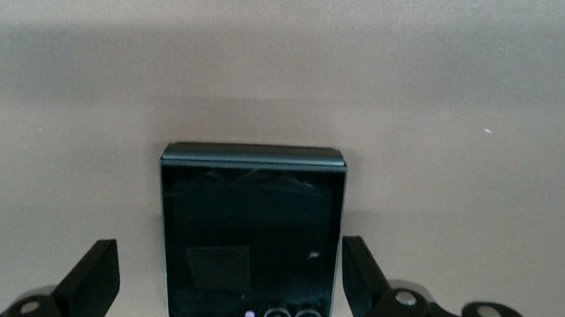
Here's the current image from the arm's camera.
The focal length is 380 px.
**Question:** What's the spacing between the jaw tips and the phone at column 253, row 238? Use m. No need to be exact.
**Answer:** approx 0.02 m

